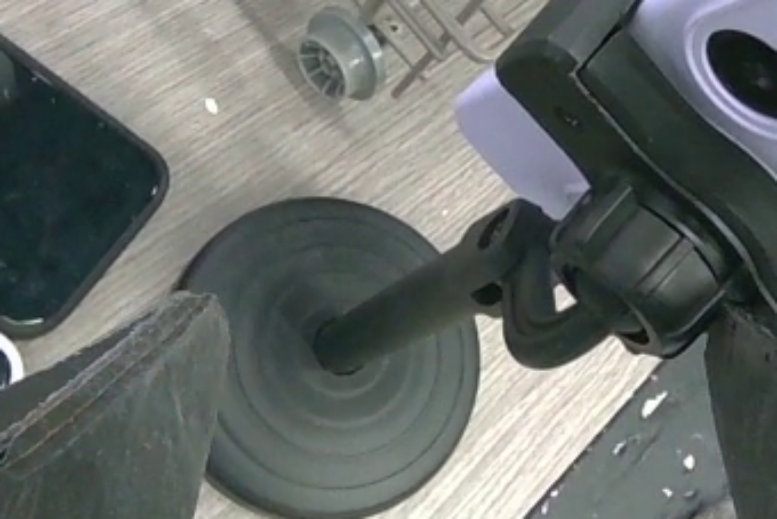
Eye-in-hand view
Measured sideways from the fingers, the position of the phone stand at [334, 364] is 5 cm to the left.
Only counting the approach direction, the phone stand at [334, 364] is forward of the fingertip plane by 7 cm.
